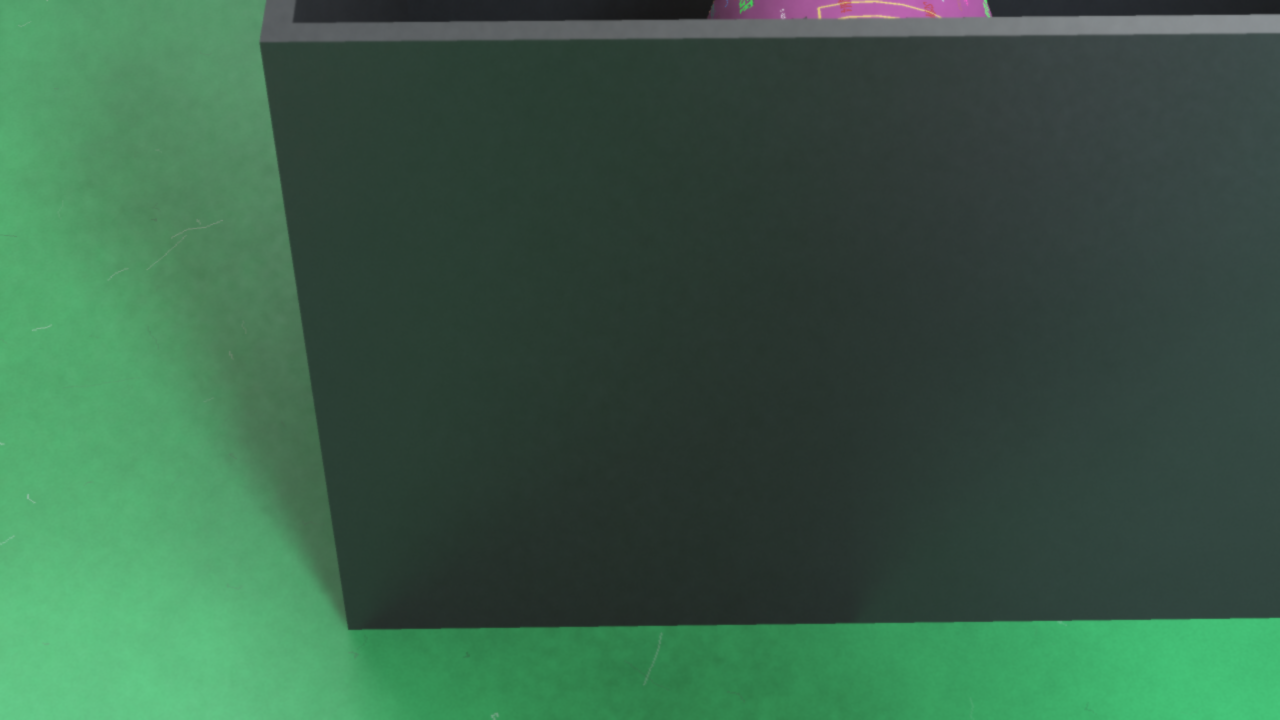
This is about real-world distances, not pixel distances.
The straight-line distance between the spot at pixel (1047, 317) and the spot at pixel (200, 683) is 206 millimeters.
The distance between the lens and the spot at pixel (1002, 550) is 496 millimeters.
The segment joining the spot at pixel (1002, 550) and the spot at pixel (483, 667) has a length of 120 millimeters.
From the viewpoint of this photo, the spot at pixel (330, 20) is 449 millimeters away.
